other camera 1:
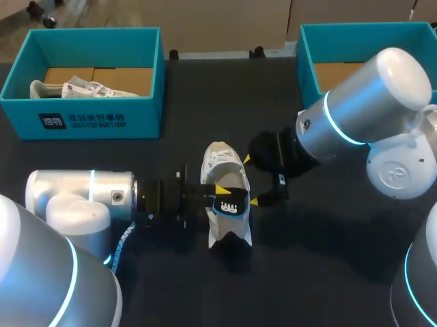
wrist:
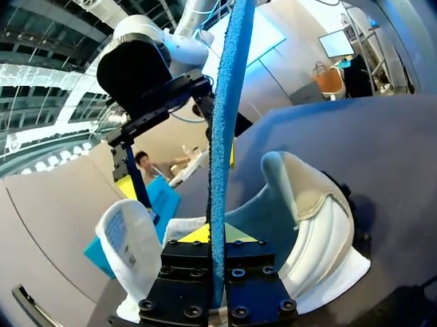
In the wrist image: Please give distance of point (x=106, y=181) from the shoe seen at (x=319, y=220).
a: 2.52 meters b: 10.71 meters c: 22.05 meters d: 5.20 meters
a
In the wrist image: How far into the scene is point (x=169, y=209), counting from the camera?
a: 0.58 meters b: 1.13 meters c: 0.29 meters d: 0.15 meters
a
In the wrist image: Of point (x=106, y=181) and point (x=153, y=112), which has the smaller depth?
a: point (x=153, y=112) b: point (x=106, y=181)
a
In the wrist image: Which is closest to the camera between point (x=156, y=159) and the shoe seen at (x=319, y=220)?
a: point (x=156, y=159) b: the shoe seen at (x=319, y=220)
b
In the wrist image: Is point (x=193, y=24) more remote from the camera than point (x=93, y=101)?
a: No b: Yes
a
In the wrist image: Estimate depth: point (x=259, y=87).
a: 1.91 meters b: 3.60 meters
a
